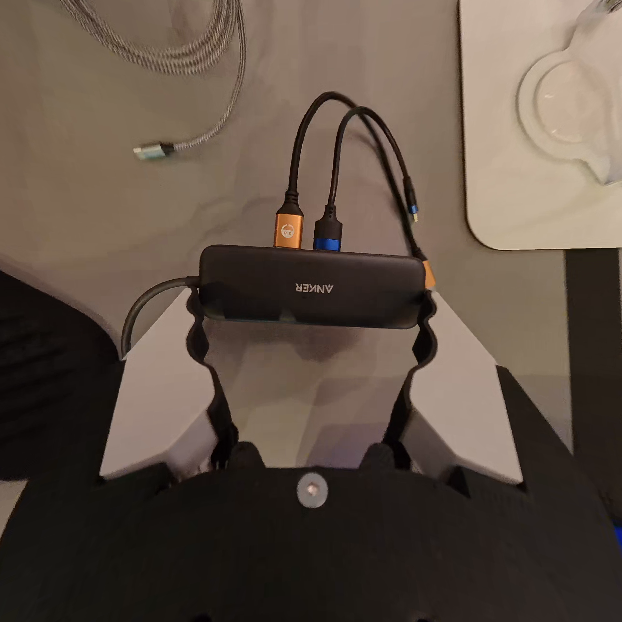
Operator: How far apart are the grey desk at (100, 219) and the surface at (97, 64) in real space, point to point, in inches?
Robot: 4.7 in
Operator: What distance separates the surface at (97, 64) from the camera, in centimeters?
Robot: 20.1 cm
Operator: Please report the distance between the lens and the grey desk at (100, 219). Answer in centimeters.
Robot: 20.1 cm
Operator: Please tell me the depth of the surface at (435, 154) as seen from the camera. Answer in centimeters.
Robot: 21.2 cm
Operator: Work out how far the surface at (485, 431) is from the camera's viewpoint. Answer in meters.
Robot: 0.064 m
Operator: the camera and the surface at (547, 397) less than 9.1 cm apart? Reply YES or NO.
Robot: NO
